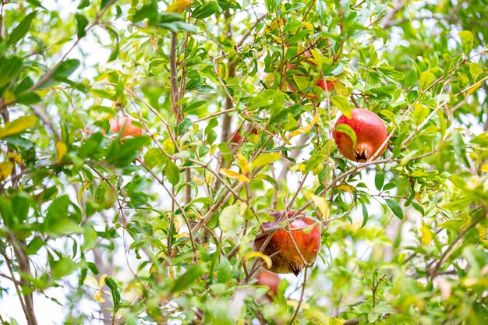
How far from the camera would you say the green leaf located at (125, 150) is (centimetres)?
81.1
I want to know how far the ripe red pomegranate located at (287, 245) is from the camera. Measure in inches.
40.9
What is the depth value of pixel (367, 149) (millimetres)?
1024
